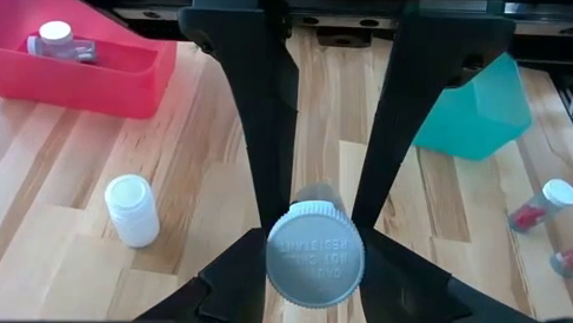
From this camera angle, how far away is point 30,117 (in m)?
0.372

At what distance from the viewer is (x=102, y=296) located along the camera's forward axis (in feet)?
0.936

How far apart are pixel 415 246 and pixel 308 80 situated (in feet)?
0.768

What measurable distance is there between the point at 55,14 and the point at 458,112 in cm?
44.9

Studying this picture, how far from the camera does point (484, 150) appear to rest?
1.374 ft

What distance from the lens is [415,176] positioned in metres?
0.408

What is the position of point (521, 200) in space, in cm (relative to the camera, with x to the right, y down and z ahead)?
(25.5, 4.3, 41.2)

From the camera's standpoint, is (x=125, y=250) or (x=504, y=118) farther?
(x=504, y=118)

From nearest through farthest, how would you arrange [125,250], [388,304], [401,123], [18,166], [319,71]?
[388,304] < [401,123] < [125,250] < [18,166] < [319,71]

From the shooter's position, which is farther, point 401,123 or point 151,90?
point 151,90

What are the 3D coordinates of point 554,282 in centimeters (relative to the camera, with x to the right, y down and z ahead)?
(25.6, 11.5, 35.8)

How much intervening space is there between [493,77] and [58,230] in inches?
19.65

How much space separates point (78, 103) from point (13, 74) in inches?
2.26

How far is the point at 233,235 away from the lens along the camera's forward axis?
0.334 metres

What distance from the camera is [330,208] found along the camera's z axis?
0.335ft

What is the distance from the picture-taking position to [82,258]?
0.299 m

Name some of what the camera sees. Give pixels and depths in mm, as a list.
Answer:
- white cap (313, 255): 97 mm
- white bottle (132, 211): 274 mm

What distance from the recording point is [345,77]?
1.596 feet
